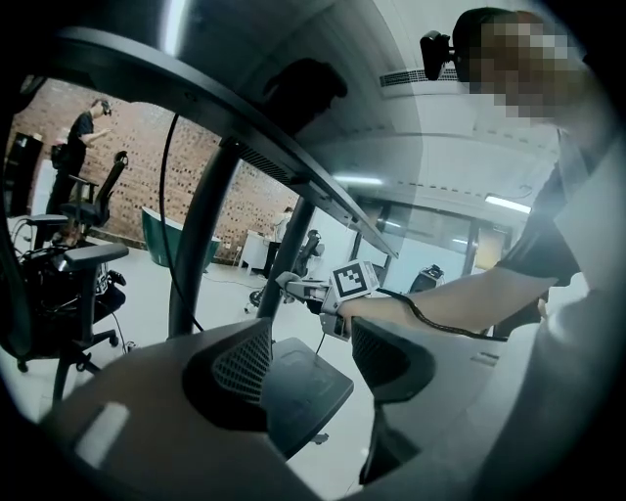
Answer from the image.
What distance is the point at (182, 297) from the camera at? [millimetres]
Depth: 148 millimetres.
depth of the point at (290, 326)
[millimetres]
Looks like 1558 millimetres.
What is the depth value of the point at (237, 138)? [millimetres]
112 millimetres from the camera.
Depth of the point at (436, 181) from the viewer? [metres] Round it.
Maybe 2.36 metres.
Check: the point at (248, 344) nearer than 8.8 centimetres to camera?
yes
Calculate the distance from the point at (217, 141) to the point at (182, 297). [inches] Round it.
Around 120 inches.
